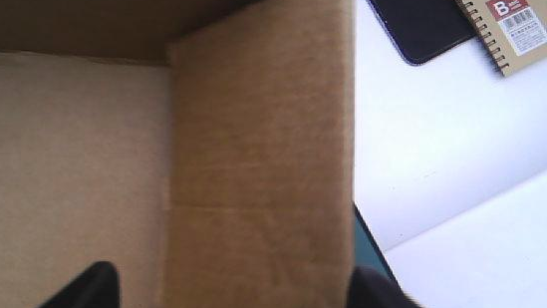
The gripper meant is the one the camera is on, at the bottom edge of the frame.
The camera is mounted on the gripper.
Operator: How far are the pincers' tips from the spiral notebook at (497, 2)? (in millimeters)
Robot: 360
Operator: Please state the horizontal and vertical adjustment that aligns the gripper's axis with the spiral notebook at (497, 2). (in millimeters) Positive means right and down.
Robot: (202, -58)
